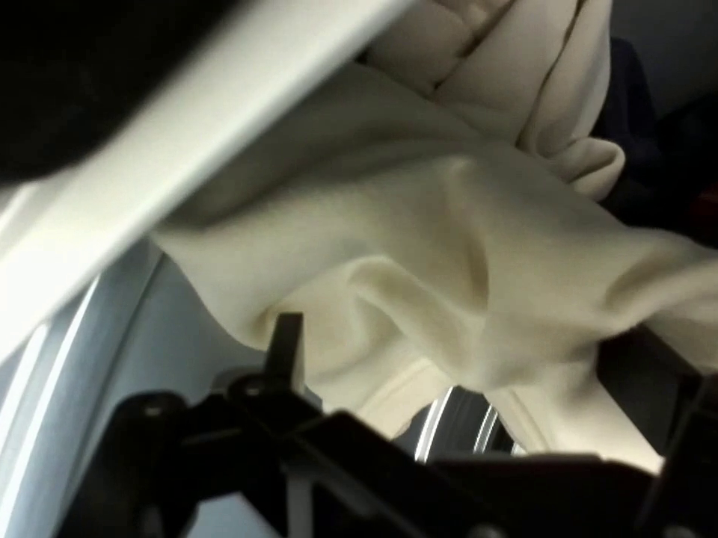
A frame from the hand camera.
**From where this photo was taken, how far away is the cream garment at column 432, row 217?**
around 15.6cm

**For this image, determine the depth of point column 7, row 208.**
around 11.0cm

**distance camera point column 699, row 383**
around 12.3cm

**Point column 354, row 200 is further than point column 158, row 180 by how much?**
around 7.2cm

